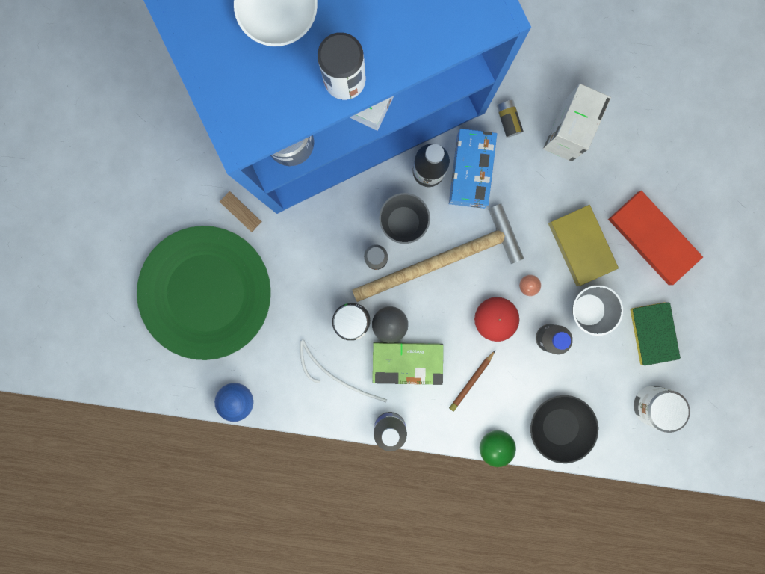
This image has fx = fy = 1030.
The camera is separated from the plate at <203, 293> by 190 cm.
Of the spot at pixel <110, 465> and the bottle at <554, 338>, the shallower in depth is the bottle at <554, 338>.
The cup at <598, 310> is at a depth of 190 cm.
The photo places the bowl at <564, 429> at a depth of 190 cm.
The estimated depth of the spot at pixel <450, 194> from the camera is 187 cm.
